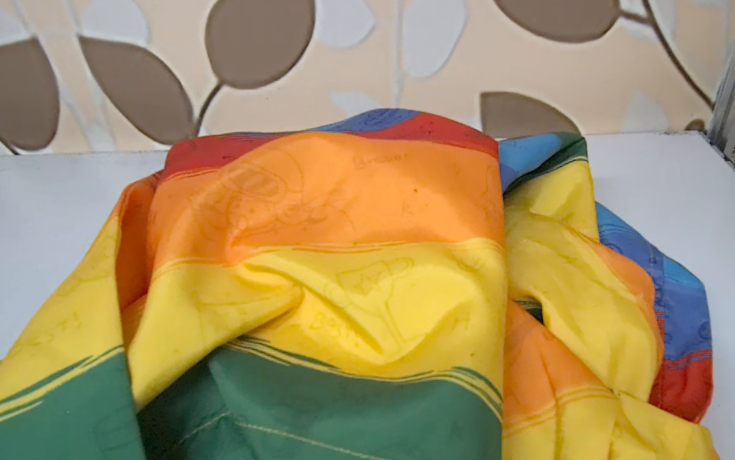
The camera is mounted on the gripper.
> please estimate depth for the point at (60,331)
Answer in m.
0.19 meters
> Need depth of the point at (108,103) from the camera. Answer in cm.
52 centimeters
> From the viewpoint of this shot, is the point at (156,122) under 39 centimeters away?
No
